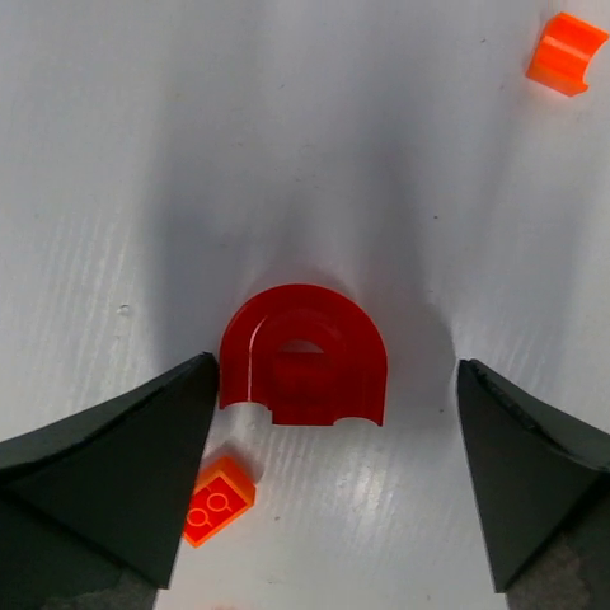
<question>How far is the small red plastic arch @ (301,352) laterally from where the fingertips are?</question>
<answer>10 mm left.</answer>
